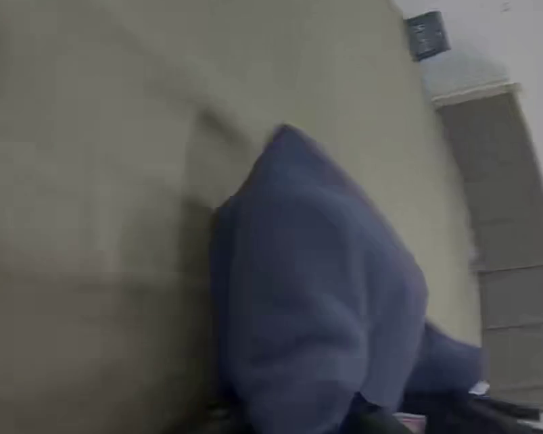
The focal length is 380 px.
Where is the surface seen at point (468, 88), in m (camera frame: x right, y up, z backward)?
(0.711, 0.476, -1.232)

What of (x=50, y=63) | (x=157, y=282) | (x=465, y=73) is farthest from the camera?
(x=465, y=73)

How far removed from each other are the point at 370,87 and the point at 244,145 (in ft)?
0.875

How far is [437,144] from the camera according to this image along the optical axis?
848 mm

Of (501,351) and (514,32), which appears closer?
(501,351)

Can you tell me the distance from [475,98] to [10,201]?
1423 mm

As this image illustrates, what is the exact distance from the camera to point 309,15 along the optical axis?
0.236 m

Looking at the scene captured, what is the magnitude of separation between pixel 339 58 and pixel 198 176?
0.702ft

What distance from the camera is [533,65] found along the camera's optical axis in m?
1.083

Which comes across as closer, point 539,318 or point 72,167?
point 72,167

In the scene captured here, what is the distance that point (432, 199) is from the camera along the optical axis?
23.00 inches

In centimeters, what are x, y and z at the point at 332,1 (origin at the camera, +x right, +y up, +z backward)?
(5.1, 19.1, -30.2)

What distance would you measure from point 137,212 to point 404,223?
1.102 feet

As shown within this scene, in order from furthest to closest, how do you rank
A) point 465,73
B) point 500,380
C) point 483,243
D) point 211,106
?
point 465,73, point 483,243, point 500,380, point 211,106

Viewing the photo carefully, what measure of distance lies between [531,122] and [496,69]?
383 millimetres

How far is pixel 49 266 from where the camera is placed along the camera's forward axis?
6.8cm

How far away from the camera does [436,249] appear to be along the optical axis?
53.0cm

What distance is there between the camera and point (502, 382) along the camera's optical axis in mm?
792

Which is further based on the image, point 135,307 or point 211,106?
point 211,106

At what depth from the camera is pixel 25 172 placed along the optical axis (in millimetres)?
65

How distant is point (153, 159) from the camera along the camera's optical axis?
3.86 inches

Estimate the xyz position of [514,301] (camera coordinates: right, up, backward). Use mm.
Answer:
(640, -222, -861)

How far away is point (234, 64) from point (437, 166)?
28.14 inches
